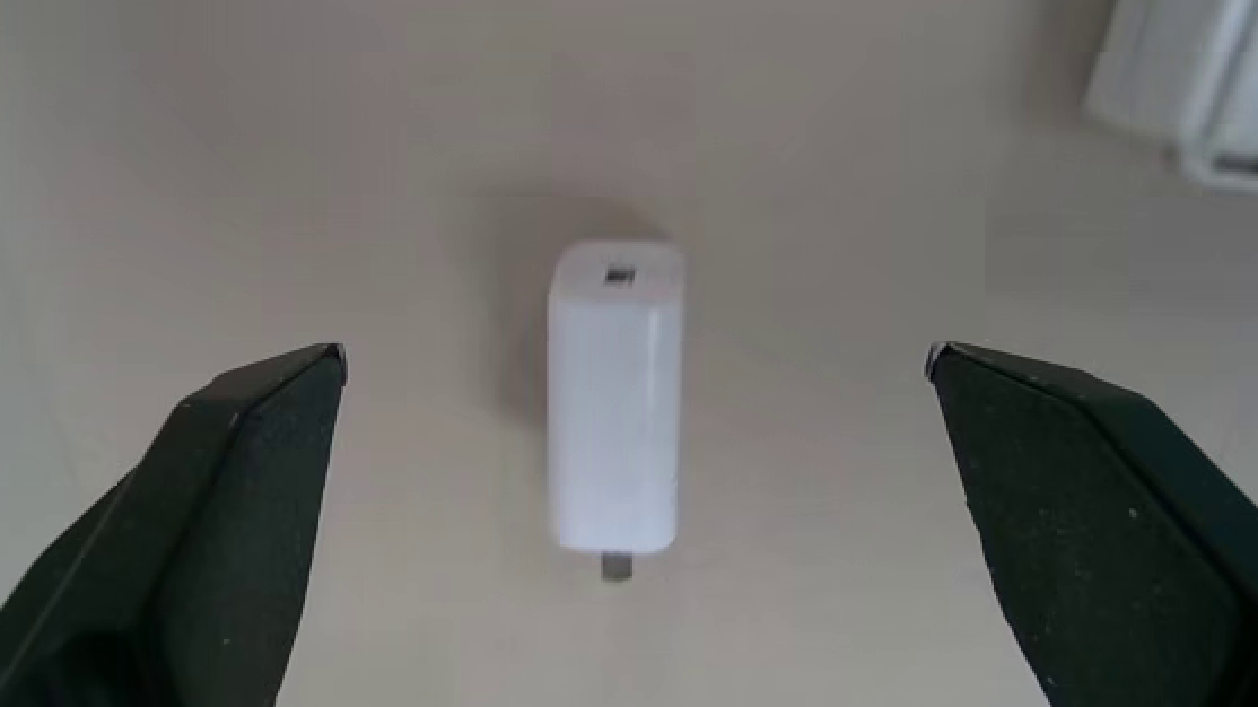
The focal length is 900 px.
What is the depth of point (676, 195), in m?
0.168
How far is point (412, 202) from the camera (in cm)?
17.5
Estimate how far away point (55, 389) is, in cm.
21.2
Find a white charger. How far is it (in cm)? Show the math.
Position in the image: (613, 423)
Edges: (547, 409), (680, 409)
Size in the image = 680 - 547 = 133 px
Physical size ≈ 2.3 cm
Distance from the camera = focal length × physical size / size in the image = 900 × 2.3 / 133 = 15.6 cm
